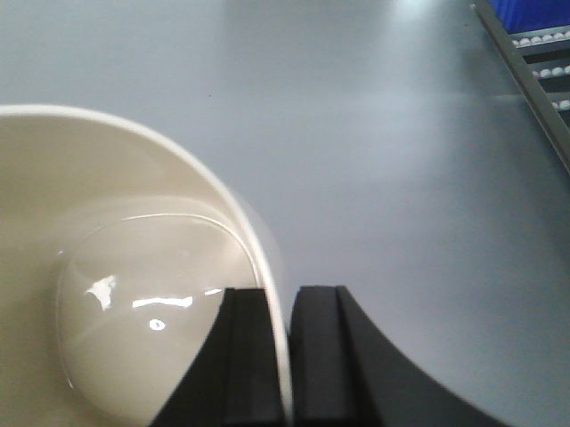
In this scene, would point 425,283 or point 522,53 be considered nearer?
point 425,283

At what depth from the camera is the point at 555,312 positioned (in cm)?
106.8

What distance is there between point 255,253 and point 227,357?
0.051 meters

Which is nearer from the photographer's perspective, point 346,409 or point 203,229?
point 346,409

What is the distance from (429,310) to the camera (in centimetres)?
109.0

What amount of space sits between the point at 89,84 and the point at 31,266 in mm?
1856

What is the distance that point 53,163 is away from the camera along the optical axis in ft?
0.458

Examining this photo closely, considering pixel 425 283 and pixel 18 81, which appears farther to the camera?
pixel 18 81

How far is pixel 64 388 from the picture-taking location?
165 mm

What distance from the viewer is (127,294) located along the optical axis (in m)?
0.171

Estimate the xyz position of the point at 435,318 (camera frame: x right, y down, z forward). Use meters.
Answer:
(0.367, 0.291, 1.076)

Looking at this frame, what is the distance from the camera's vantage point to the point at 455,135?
149.7cm

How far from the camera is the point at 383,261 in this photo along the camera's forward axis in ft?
3.890

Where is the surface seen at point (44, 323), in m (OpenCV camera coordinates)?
(-0.088, 0.046, 0.163)

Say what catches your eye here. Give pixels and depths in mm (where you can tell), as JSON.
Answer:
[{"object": "white bin", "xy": [115, 267], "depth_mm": 170}, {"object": "roller rack", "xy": [542, 54]}, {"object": "blue crate", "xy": [533, 12]}]

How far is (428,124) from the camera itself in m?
1.540

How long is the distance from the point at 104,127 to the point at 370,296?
1.061 meters
